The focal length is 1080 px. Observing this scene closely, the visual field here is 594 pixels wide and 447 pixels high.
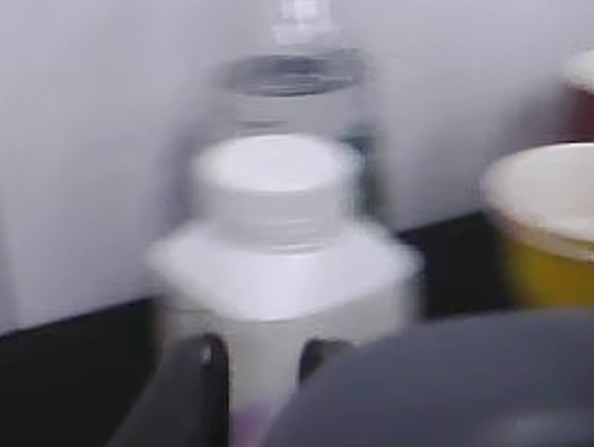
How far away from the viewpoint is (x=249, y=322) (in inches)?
10.47

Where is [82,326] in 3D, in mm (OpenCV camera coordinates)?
(-86, 41, 436)

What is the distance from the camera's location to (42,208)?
0.42 meters

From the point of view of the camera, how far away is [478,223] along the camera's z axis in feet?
1.67

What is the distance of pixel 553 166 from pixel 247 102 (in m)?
0.11

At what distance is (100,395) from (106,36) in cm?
13.5

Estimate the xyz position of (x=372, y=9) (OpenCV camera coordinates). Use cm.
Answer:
(3.3, -9.2, 46.5)

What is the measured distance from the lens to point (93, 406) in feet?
1.27

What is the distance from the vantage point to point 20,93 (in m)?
0.41

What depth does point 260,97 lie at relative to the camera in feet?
1.18

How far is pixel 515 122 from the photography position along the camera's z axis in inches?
20.54

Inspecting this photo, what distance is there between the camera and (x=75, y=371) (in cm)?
40.7

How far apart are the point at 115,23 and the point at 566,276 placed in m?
0.20

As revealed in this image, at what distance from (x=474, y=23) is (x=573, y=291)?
7.66 inches

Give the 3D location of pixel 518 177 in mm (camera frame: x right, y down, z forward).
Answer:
(73, -16, 365)

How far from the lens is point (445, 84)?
496 millimetres
